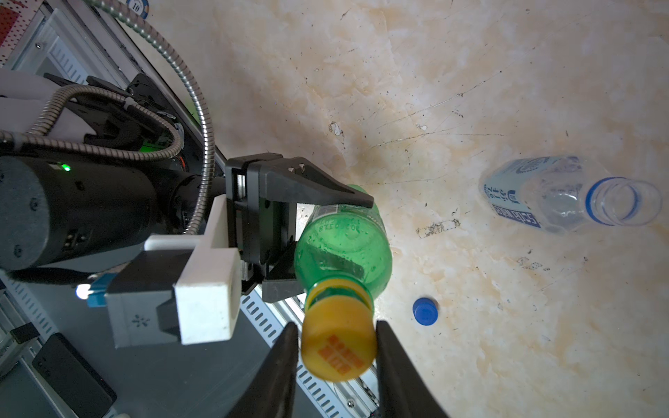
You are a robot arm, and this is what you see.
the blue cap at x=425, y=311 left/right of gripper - Right
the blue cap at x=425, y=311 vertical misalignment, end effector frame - Down by 17.8 cm
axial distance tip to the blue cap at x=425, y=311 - 16.7 cm
